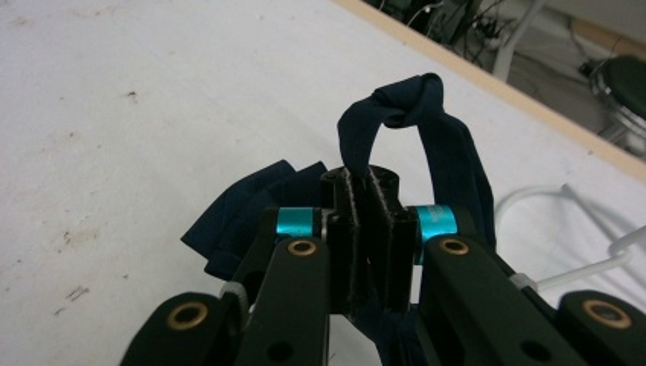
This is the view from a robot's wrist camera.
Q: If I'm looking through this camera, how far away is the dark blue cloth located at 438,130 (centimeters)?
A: 10.7 centimeters
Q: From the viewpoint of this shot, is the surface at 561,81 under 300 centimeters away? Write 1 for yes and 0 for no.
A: 1
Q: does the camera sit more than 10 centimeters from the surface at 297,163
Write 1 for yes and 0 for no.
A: 1
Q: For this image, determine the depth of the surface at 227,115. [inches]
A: 9.6 inches
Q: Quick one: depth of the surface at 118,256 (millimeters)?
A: 174 millimeters
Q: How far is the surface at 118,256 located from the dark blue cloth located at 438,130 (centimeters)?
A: 17.0 centimeters
